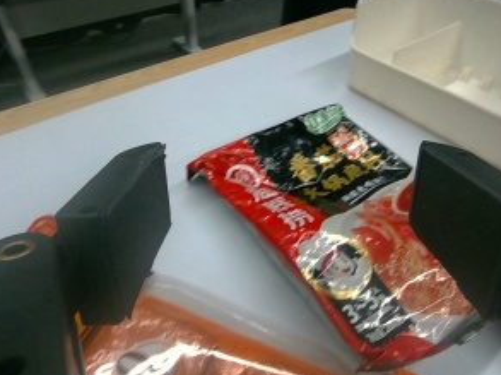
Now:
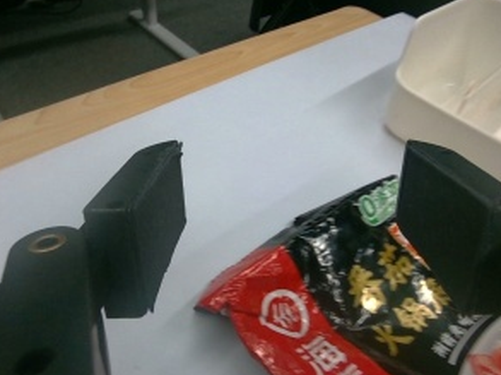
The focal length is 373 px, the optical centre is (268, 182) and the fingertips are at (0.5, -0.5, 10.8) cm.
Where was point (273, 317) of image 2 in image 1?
[235, 178]
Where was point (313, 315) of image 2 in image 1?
[264, 181]
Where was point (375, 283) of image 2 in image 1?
[310, 165]
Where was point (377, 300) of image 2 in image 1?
[310, 174]
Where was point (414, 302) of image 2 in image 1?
[337, 176]
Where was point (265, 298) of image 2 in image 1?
[230, 168]
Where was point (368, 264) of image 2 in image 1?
[307, 153]
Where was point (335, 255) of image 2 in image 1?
[283, 148]
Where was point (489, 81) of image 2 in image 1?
[421, 40]
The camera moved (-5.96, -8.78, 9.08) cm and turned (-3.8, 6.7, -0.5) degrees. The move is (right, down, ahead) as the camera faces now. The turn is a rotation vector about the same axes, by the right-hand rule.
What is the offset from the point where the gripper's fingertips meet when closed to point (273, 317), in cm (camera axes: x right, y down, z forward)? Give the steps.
Match in image 1: (235, 178)
Lens distortion: small
With the camera's turn undone = (235, 178) rotated by (3.8, -6.7, 0.5) degrees = (190, 152)
Shift in y = 152 - 317 = -165 px
Pixels from centre = 152 - 182 = -30 px
Depth = (focal length · move down - pixels from centre · move ahead) / shift = (373 · (-8.78) - (-30) · 9.08) / (-165) = (-3274.94 - (-272.4)) / (-165) = -3002.54 / (-165) = 18.2 cm
Right of the camera = (x - centre x) · depth / focal length = (273 - 268) · 18.2 / 373 = 0.2 cm
Down from the camera = (y - centre y) · depth / focal length = (317 - 182) · 18.2 / 373 = 6.6 cm
Offset = (right, down, depth) - fingertips = (0.2, 6.6, 18.2) - (0.5, -0.5, 10.8) = (-0.3, 7.1, 7.4) cm
Between the fingers? no
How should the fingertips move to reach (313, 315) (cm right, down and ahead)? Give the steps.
Match in image 1: (264, 181)
Lens distortion: small
With the camera's turn undone = (264, 181) rotated by (3.8, -6.7, 0.5) degrees = (220, 156)
Shift in y = 156 - 315 = -159 px
Pixels from centre = 156 - 182 = -26 px
Depth = (focal length · move down - pixels from centre · move ahead) / shift = (373 · (-8.78) - (-26) · 9.08) / (-159) = (-3274.94 - (-236.08)) / (-159) = -3038.86 / (-159) = 19.1 cm
Right of the camera = (x - centre x) · depth / focal length = (313 - 268) · 19.1 / 373 = 2.3 cm
Down from the camera = (y - centre y) · depth / focal length = (315 - 182) · 19.1 / 373 = 6.8 cm
Offset = (right, down, depth) - fingertips = (2.3, 6.8, 19.1) - (0.5, -0.5, 10.8) = (1.8, 7.3, 8.3) cm
Between the fingers? no
